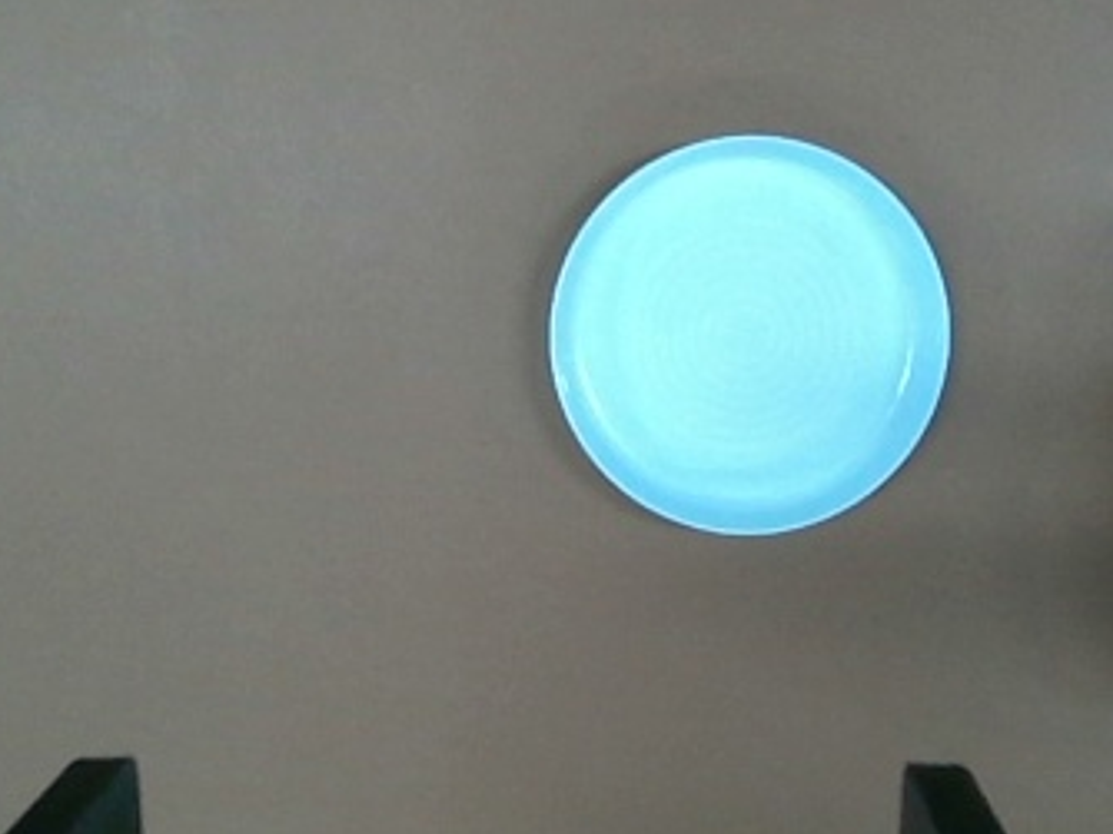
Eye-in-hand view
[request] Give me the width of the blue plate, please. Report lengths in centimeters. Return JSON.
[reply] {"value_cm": 18.9}
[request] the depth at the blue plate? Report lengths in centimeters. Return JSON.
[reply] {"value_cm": 61.3}
